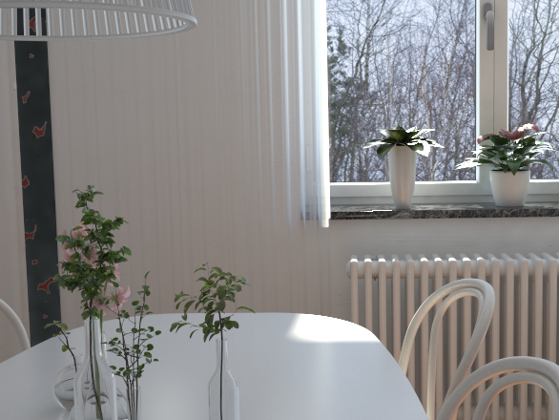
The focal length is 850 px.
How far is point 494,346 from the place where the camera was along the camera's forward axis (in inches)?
117

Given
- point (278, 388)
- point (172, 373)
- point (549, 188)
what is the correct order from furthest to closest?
1. point (549, 188)
2. point (172, 373)
3. point (278, 388)

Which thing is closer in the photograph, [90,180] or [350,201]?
[90,180]

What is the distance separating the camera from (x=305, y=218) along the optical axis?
10.2ft

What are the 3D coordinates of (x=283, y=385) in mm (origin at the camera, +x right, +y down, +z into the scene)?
(8, 335, 1620)

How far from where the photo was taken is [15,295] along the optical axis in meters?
3.26

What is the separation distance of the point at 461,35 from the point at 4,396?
236 cm

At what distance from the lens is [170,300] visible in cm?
321

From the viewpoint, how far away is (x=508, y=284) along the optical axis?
293 centimetres

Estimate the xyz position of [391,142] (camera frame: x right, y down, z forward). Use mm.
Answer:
(420, -252, 3155)

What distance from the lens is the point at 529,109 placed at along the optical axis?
3.33 metres

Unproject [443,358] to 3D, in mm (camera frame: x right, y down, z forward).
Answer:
(622, 564, 3206)

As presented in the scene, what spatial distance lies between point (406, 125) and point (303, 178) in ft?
1.82

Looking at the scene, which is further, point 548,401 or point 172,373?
point 548,401

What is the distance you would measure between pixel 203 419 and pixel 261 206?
5.63 feet

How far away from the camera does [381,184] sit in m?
3.37

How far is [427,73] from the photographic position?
3347 millimetres

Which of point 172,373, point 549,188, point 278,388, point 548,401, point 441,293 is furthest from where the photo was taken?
point 549,188

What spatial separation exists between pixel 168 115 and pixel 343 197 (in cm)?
78

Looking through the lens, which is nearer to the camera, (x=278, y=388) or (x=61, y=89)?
(x=278, y=388)

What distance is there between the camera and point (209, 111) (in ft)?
10.2

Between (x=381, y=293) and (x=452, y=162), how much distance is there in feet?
2.34

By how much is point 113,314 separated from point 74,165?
58 cm
